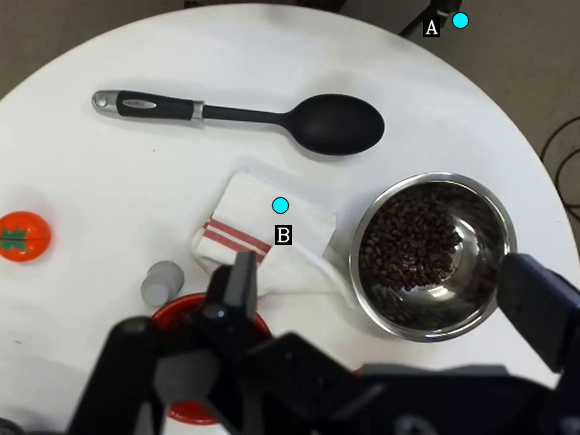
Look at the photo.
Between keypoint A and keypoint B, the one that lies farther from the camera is keypoint A.
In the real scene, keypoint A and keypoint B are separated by 1046 millimeters, point to point.
